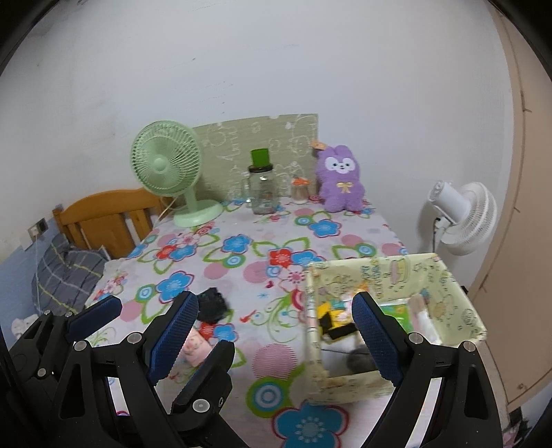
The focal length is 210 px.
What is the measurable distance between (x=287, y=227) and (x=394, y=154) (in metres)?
0.49

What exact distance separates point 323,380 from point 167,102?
2.760 ft

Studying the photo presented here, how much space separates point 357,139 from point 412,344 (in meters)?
0.71

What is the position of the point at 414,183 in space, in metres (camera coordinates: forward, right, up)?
(0.676, 0.540, 0.205)

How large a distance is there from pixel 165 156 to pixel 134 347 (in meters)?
0.51

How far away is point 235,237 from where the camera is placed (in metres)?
0.53

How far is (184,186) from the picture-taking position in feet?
1.75

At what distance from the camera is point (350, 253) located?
0.43m

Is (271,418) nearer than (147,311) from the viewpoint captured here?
Yes

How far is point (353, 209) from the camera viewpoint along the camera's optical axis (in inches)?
23.05

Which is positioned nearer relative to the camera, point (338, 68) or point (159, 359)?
point (159, 359)

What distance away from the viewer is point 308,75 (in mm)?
523

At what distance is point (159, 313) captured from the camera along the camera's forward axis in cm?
32.6

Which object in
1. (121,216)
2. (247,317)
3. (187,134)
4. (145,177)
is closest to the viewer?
(247,317)

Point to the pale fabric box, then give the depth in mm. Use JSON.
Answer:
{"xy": [444, 276], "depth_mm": 211}

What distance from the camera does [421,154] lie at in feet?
2.02

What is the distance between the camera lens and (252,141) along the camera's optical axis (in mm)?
652

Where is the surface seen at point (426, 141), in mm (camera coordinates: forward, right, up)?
(583, 567, 356)
